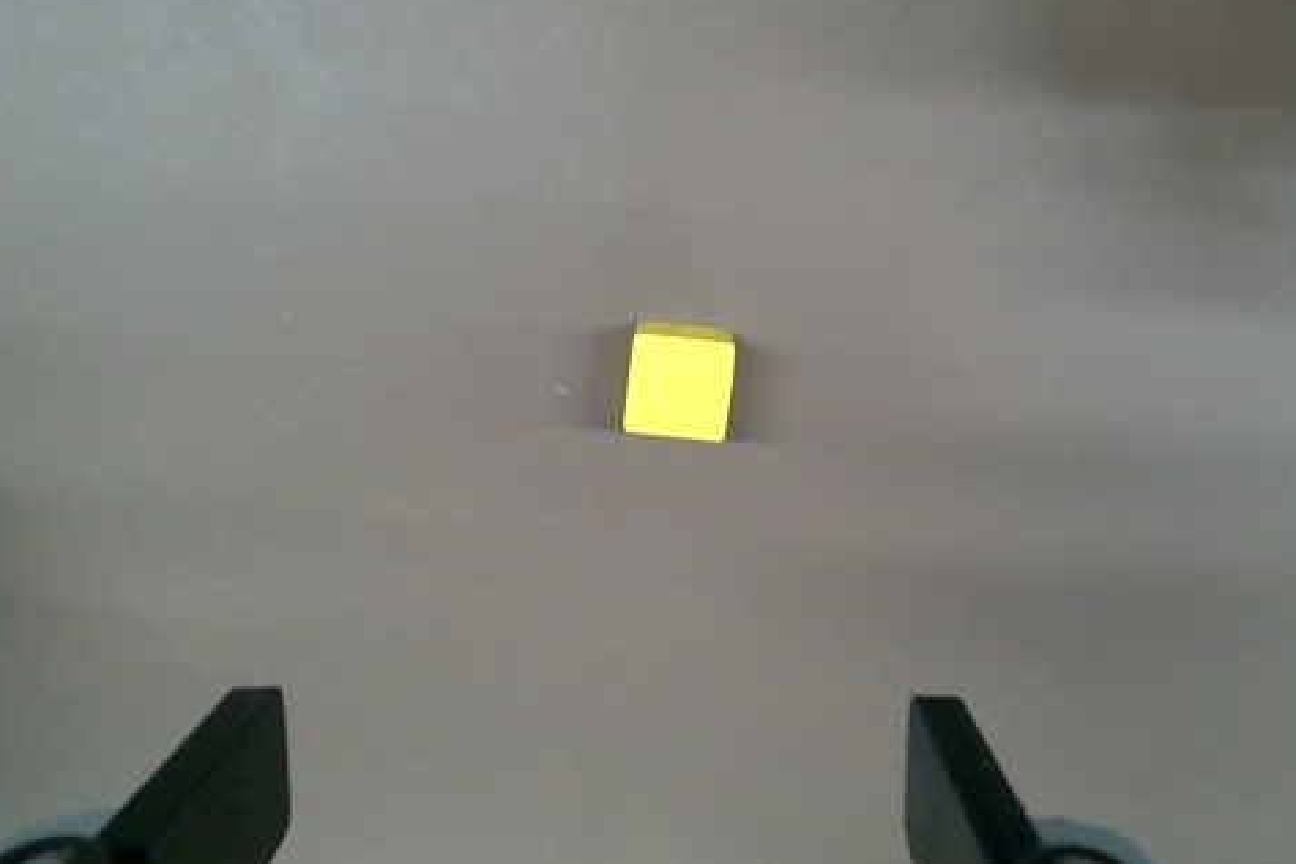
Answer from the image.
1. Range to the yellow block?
50.6 centimetres
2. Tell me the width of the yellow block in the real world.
4.8 centimetres
